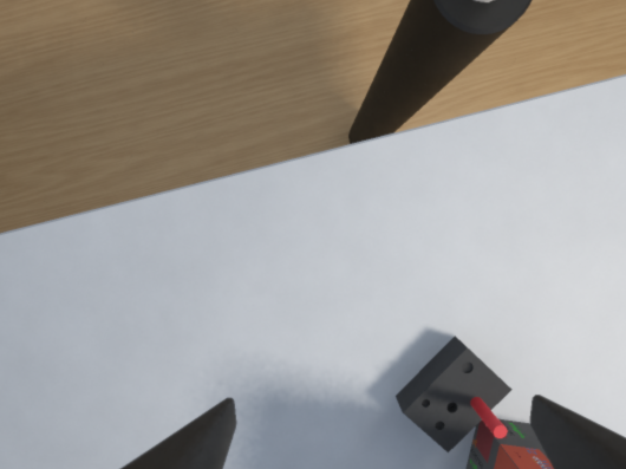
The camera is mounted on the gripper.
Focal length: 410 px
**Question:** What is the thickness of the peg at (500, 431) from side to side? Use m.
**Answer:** 0.011 m.

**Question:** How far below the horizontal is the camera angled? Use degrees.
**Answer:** 86 deg.

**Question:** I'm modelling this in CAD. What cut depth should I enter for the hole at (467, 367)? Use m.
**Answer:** 0.003 m.

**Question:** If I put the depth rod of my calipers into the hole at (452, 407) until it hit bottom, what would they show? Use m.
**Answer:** 0.010 m.

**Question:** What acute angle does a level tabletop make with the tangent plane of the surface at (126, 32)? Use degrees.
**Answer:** 0 deg.

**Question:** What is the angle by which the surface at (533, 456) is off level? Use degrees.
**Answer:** 90 deg.

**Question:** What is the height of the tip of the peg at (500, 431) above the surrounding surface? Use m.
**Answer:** 0.048 m.

